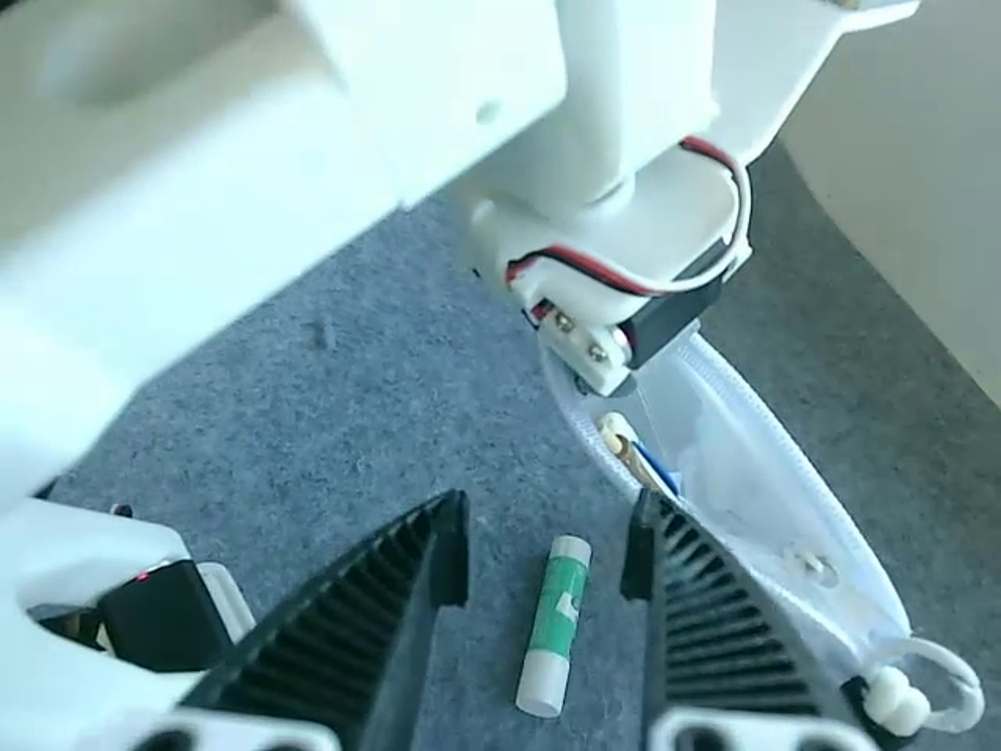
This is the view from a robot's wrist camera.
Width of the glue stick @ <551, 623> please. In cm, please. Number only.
1.9
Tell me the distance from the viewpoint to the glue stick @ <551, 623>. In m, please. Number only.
0.318
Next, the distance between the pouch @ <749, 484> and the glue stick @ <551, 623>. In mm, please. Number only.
163
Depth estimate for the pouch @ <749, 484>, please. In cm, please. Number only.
18.5
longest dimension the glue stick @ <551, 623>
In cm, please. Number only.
8.2
